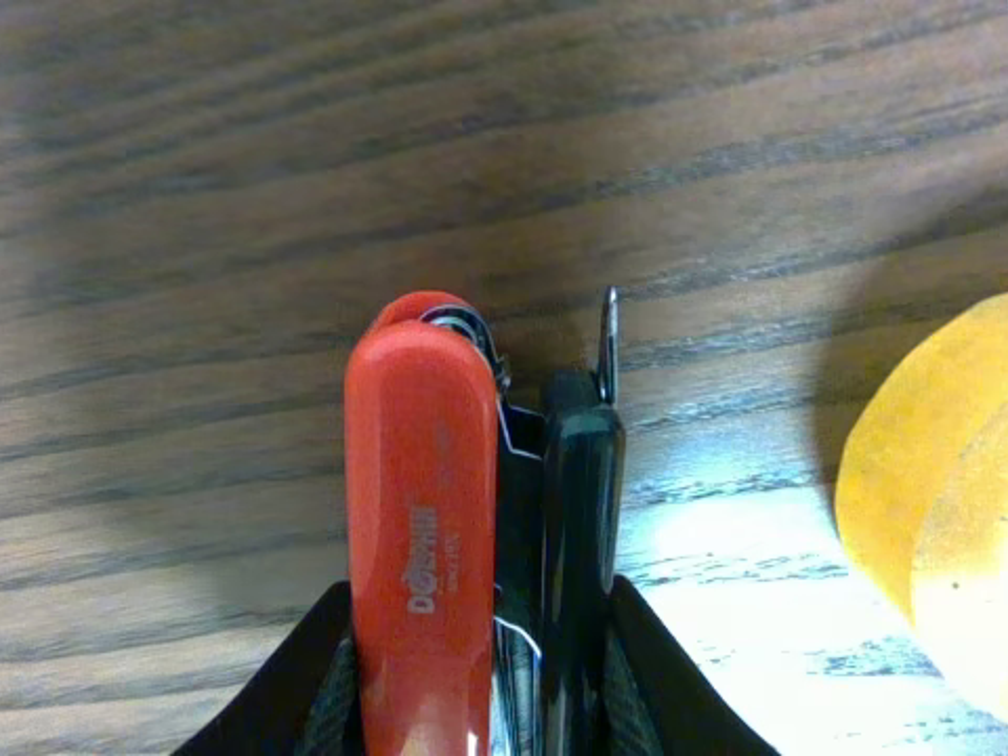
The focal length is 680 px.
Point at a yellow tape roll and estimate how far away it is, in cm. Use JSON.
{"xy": [996, 421], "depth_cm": 7.1}
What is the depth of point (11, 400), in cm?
9.4
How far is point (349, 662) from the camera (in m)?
0.079
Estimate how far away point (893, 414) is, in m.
0.083
